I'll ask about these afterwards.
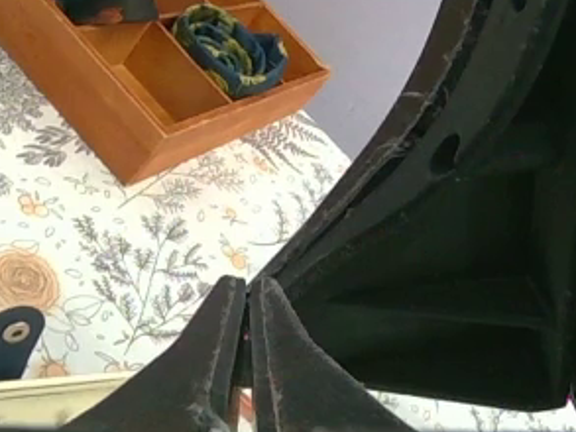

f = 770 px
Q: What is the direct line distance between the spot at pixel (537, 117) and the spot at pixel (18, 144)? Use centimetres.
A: The segment joining the spot at pixel (537, 117) and the spot at pixel (18, 144) has a length of 36cm.
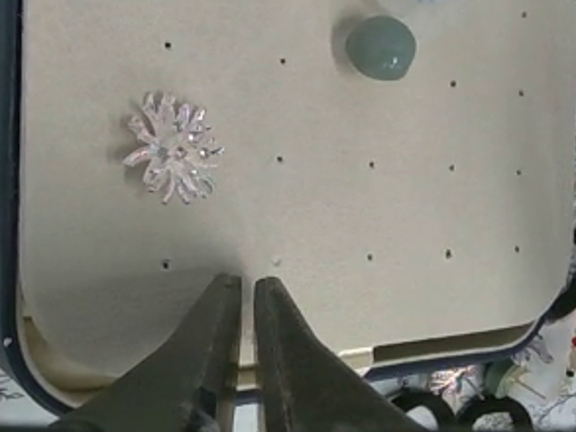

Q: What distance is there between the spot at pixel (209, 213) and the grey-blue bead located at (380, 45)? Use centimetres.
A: The real-world distance between the spot at pixel (209, 213) and the grey-blue bead located at (380, 45) is approximately 5cm.
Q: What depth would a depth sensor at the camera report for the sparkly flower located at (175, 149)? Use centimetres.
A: The depth of the sparkly flower located at (175, 149) is 14cm.
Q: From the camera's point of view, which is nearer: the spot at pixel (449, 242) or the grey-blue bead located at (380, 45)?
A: Of the spot at pixel (449, 242) and the grey-blue bead located at (380, 45), nearest the camera position is the grey-blue bead located at (380, 45).
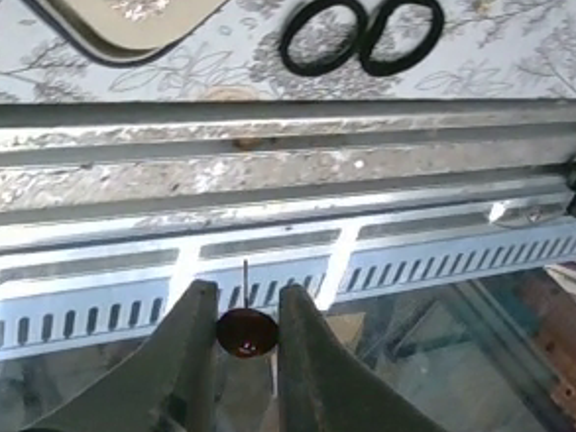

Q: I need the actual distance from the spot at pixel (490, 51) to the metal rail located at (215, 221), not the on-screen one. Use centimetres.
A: A string stretched from the spot at pixel (490, 51) to the metal rail located at (215, 221) would measure 16cm.
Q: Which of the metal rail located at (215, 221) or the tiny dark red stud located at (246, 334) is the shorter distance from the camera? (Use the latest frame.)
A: Between the metal rail located at (215, 221) and the tiny dark red stud located at (246, 334), the one closer to the camera is the tiny dark red stud.
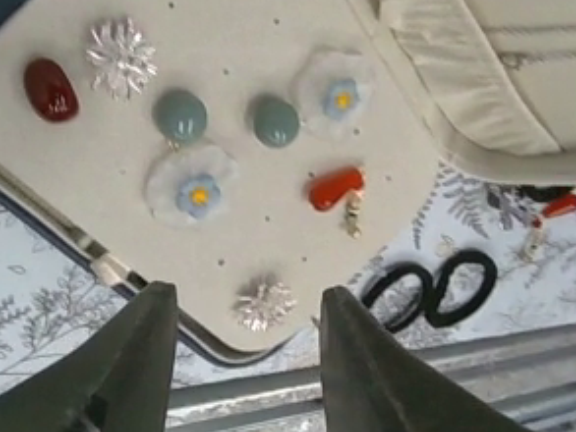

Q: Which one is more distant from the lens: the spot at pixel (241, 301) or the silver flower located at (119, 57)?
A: Of the pair the spot at pixel (241, 301) and the silver flower located at (119, 57), the one farther out is the spot at pixel (241, 301).
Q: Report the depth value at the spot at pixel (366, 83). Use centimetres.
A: The distance between the lens and the spot at pixel (366, 83) is 24cm.
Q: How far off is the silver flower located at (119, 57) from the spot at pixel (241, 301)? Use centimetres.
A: In the real scene, the spot at pixel (241, 301) and the silver flower located at (119, 57) are separated by 10cm, point to point.
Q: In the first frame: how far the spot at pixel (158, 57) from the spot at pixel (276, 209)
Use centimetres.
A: The distance from the spot at pixel (158, 57) to the spot at pixel (276, 209) is 14cm.
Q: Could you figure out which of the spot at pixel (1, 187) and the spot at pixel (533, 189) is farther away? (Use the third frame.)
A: Between the spot at pixel (1, 187) and the spot at pixel (533, 189), the more distant from the lens is the spot at pixel (533, 189).
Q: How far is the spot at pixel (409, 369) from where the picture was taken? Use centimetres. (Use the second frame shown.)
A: The range from the camera to the spot at pixel (409, 369) is 19cm.
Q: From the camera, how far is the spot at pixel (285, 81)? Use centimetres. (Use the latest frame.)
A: From where the picture was taken, the spot at pixel (285, 81) is about 23cm away.
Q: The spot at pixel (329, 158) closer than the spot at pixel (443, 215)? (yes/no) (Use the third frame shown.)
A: Yes
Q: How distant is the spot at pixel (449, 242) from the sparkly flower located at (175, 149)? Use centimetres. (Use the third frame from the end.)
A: In the real scene, the sparkly flower located at (175, 149) and the spot at pixel (449, 242) are separated by 8cm, point to point.
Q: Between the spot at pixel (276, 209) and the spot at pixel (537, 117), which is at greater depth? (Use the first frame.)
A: Of the spot at pixel (276, 209) and the spot at pixel (537, 117), the camera is farther from the spot at pixel (276, 209).
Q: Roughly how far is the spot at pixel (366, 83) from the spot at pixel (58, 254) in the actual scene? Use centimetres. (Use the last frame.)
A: The straight-line distance between the spot at pixel (366, 83) and the spot at pixel (58, 254) is 12cm.
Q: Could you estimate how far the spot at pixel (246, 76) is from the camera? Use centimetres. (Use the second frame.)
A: The spot at pixel (246, 76) appears at a camera distance of 15cm.
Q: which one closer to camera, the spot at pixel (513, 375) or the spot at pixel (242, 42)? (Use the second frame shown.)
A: Comparing how far the spot at pixel (513, 375) and the spot at pixel (242, 42) are from the camera, the nearer is the spot at pixel (242, 42).
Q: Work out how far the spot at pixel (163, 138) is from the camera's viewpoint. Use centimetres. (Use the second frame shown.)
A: From where the picture was taken, the spot at pixel (163, 138) is about 14cm away.
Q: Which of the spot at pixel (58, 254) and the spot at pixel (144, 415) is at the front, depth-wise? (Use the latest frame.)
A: Of the spot at pixel (58, 254) and the spot at pixel (144, 415), nearest the camera position is the spot at pixel (144, 415).
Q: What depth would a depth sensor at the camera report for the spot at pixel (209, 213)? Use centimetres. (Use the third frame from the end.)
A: Seen from the camera, the spot at pixel (209, 213) lies at a depth of 15cm.
